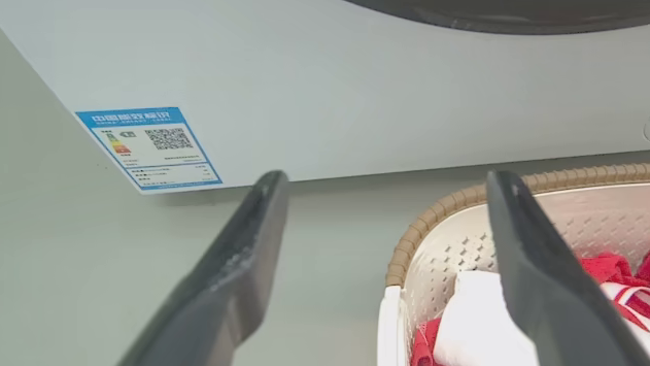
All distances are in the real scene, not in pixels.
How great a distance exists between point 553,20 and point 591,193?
14.1cm

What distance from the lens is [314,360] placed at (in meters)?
0.404

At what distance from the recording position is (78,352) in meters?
0.424

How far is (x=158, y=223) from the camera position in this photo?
47.8 centimetres

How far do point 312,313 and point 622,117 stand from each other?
0.945ft

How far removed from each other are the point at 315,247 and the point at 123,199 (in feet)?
0.620

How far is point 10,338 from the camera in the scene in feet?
1.425

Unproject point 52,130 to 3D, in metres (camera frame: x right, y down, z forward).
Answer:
(-0.276, -0.054, 0.541)

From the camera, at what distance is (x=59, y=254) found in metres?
0.469

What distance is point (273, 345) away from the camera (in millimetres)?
414

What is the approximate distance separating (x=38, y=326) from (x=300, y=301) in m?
0.214

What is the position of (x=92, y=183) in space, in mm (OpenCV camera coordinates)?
(-220, 0, 506)

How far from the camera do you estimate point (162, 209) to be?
19.12 inches

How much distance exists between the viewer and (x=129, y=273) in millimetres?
455

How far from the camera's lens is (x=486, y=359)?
0.292 m

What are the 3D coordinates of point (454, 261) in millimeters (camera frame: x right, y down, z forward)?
(86, 52, 327)

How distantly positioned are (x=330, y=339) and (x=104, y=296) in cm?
19.5
